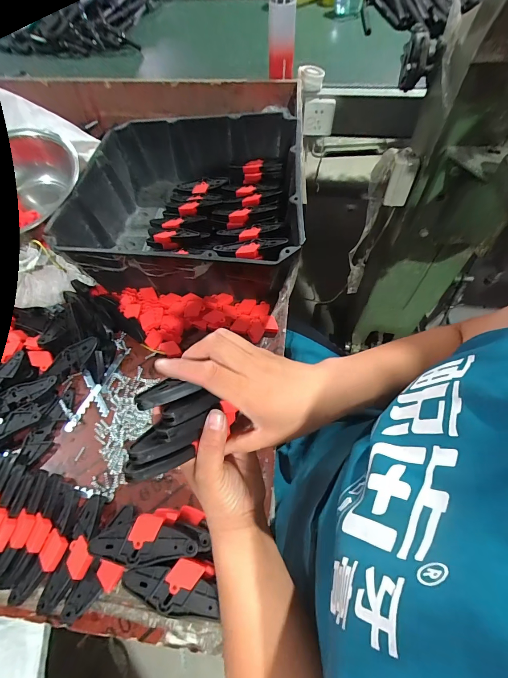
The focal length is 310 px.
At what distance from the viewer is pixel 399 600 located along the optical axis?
134mm

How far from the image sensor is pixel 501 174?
48.7cm

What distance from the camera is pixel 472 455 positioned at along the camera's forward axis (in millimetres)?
173

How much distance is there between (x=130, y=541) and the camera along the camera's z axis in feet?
1.171

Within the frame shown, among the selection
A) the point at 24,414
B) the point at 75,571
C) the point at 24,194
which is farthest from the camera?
the point at 24,194

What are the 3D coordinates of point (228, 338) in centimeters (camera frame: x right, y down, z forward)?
(-2.2, -0.1, 26.2)

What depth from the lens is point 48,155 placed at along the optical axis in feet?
2.162

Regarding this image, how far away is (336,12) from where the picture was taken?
143.0 cm

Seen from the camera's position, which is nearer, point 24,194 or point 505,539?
point 505,539

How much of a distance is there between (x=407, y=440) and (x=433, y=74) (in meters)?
0.786

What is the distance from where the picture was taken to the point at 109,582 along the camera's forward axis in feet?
1.239

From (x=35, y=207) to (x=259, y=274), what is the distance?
1.924 ft

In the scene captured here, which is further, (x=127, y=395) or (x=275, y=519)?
(x=127, y=395)

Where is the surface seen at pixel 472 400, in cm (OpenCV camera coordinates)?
(13.5, 3.8, 18.9)

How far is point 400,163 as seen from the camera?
0.646 metres

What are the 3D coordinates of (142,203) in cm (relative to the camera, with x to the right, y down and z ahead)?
(-29.7, -36.1, 82.0)

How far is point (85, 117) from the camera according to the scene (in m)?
0.990

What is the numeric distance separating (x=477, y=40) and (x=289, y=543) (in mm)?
787

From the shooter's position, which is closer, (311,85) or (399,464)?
(399,464)

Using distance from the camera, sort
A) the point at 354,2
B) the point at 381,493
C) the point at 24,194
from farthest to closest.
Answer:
the point at 354,2, the point at 24,194, the point at 381,493

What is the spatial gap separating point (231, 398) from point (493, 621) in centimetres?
17.2

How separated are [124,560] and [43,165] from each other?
0.771m

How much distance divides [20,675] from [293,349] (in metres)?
0.727
